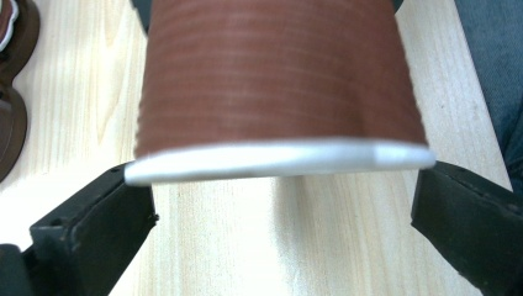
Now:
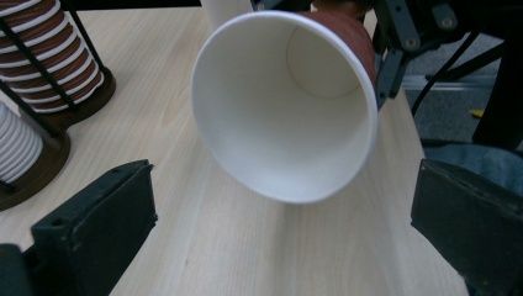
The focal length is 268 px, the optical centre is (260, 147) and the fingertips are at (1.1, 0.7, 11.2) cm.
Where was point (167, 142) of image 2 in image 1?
[119, 68]
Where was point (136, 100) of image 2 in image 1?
[68, 22]
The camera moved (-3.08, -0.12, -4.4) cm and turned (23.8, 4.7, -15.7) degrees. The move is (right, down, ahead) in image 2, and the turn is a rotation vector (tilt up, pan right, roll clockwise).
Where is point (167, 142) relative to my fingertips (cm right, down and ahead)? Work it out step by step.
Same point in image 1: (119, 68)
Lens distortion: small
Without the rotation = (119, 68) rotated by (-23.8, -4.7, 15.7) degrees = (111, 142)
Shift in x = 111 - 167 = -56 px
Pixels from centre = 111 - 260 = -149 px
Depth = (focal length · move right - pixels from centre · move ahead) / shift = (268 · (-3.08) - (-149) · (-4.4)) / (-56) = (-825.44 - 655.6) / (-56) = -1481.04 / (-56) = 26.4 cm
Right of the camera = (x - centre x) · depth / focal length = (167 - 260) · 26.4 / 268 = -9.2 cm
Down from the camera = (y - centre y) · depth / focal length = (142 - 147) · 26.4 / 268 = -0.5 cm
Offset = (right, down, depth) - fingertips = (-9.2, -0.5, 26.4) - (1.1, 0.7, 11.2) = (-10.3, -1.2, 15.2) cm
Between the fingers? no
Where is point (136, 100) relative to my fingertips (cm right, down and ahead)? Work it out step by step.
Same point in image 1: (68, 22)
Lens distortion: small
Without the rotation = (68, 22) rotated by (-23.8, -4.7, 15.7) degrees = (86, 92)
Shift in x = 86 - 136 = -50 px
Pixels from centre = 86 - 260 = -174 px
Depth = (focal length · move right - pixels from centre · move ahead) / shift = (268 · (-3.08) - (-174) · (-4.4)) / (-50) = (-825.44 - 765.6) / (-50) = -1591.04 / (-50) = 31.8 cm
Right of the camera = (x - centre x) · depth / focal length = (136 - 260) · 31.8 / 268 = -14.7 cm
Down from the camera = (y - centre y) · depth / focal length = (100 - 147) · 31.8 / 268 = -5.6 cm
Offset = (right, down, depth) - fingertips = (-14.7, -5.6, 31.8) - (1.1, 0.7, 11.2) = (-15.8, -6.3, 20.6) cm
Between the fingers? no
